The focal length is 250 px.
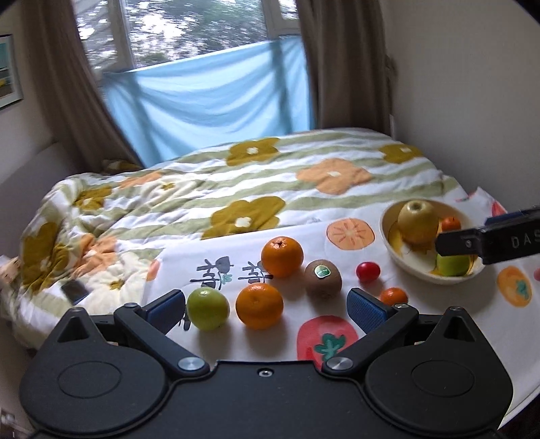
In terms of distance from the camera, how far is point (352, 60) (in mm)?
1167

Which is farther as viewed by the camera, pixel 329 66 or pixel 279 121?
pixel 279 121

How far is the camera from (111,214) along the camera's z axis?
3.144 ft

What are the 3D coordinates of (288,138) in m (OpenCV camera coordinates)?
(0.117, -0.496, 1.238)

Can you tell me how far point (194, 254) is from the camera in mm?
433

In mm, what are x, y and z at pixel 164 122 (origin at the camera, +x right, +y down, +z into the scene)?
(-666, -737, 1446)

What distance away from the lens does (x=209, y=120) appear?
148.5 cm

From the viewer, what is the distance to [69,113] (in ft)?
3.68

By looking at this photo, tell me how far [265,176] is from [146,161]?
1.05 metres

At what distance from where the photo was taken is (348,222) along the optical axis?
439 mm

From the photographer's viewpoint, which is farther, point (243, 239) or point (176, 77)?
point (176, 77)

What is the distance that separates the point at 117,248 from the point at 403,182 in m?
1.10

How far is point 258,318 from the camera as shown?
0.934 ft

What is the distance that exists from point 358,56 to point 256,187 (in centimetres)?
108.7

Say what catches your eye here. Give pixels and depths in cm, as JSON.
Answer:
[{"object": "red cherry tomato", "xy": [368, 272], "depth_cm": 32.2}, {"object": "orange", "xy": [259, 305], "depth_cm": 28.6}, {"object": "sticker", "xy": [322, 272], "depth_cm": 31.3}, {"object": "green apple", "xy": [208, 308], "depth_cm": 29.2}, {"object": "tiny tangerine", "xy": [393, 296], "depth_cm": 27.5}, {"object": "fruit cloth", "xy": [450, 298], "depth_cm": 27.6}]

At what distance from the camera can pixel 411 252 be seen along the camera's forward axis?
1.144ft

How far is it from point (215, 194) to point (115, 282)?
0.51 m

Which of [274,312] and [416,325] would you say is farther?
[274,312]
